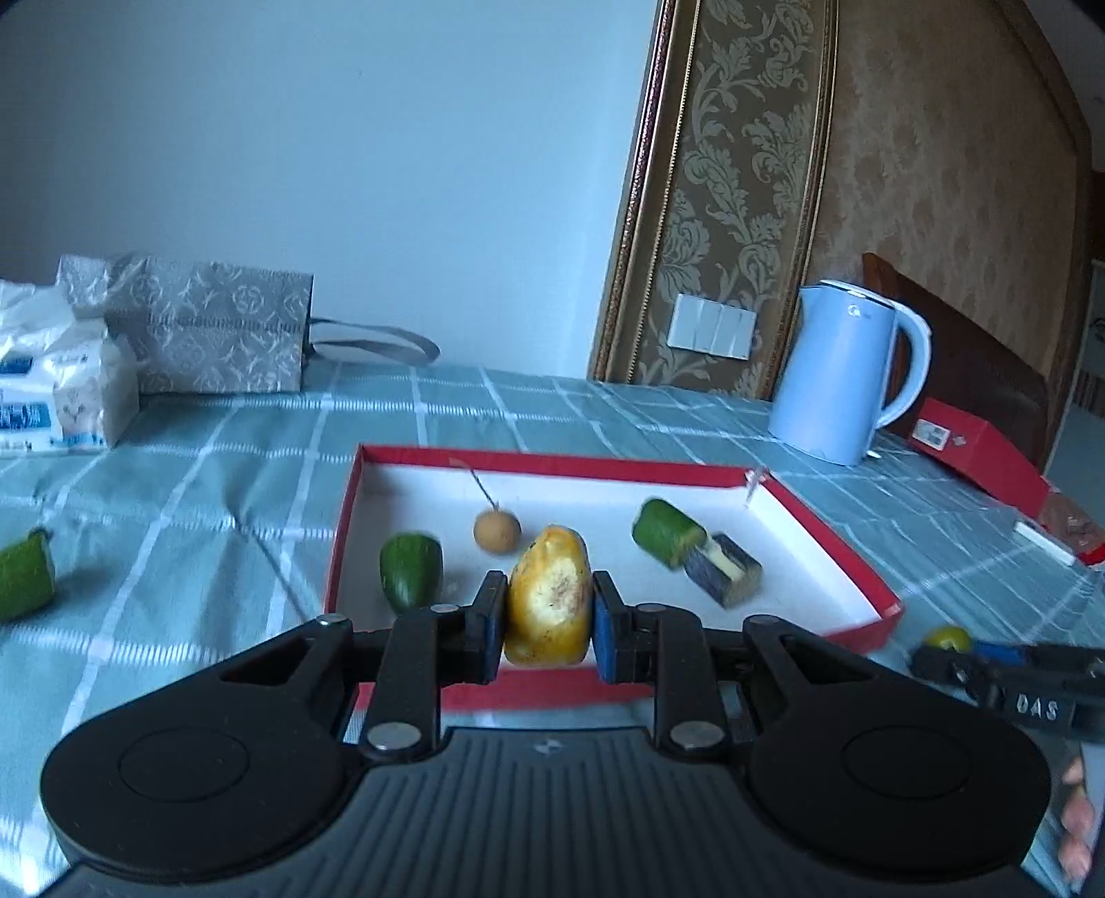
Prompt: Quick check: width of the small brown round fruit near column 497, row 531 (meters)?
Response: My estimate is 0.027 meters.

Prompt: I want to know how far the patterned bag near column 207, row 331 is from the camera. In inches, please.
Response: That's 16.0 inches.

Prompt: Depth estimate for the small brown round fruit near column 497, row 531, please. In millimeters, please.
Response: 280 millimeters or so.

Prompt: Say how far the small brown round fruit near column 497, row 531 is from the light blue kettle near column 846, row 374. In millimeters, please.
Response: 534 millimeters or so.

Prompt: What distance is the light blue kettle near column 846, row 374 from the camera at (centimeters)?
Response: Around 58.2 centimeters.

